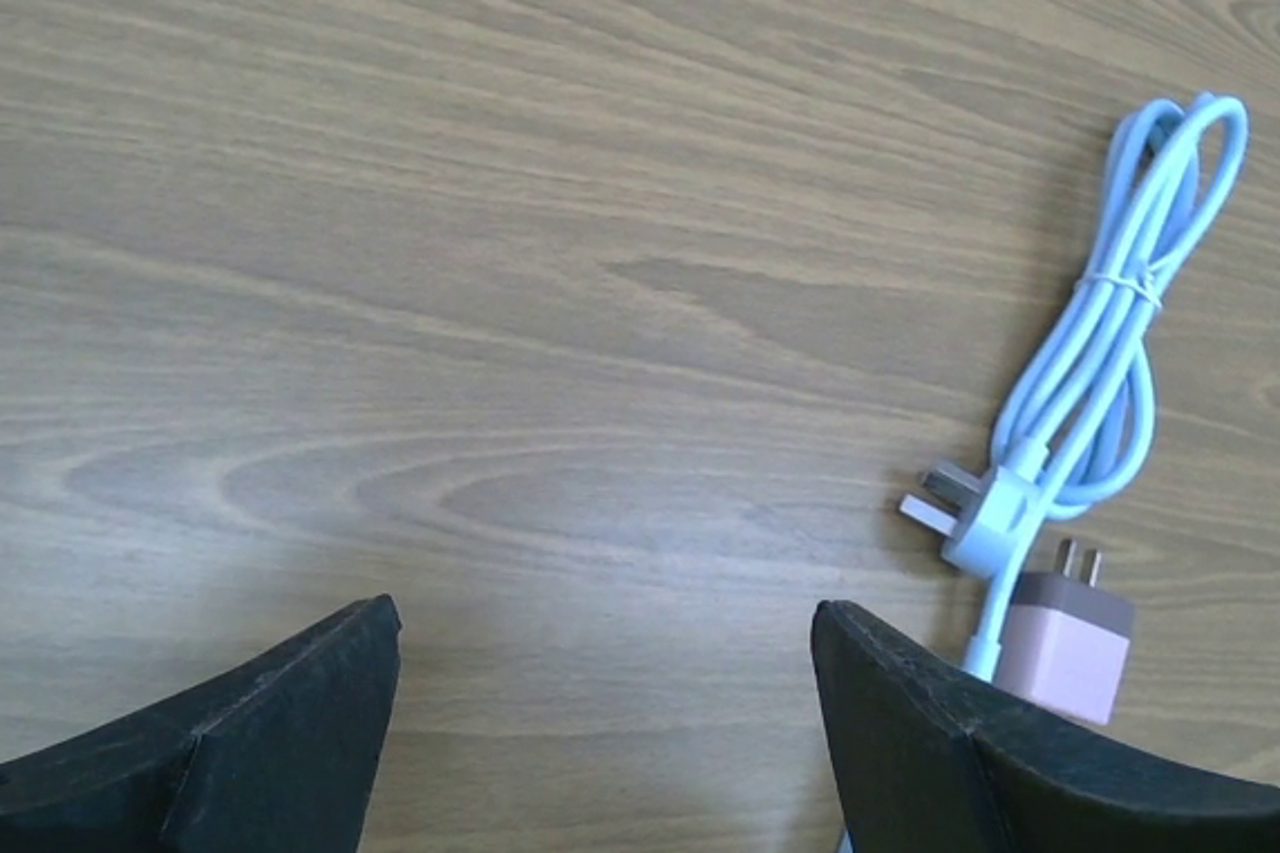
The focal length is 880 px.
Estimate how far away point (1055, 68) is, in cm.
34.4
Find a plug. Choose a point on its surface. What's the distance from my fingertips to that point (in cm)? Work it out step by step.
Where the fingertips would meet: at (604, 618), depth: about 14.9 cm
Plug: at (1068, 632), depth: about 29.1 cm
Ahead = object depth - fingertip depth = 29.1 - 14.9 = 14.2 cm
Right of the fingertips: about 14.9 cm
Down from the fingertips: about 2.0 cm
Distance = sqrt(ahead^2 + right^2 + down^2) = sqrt(14.2^2 + 14.9^2 + 2.0^2) = 20.7 cm
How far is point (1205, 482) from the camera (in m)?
0.358
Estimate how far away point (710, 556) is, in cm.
27.6
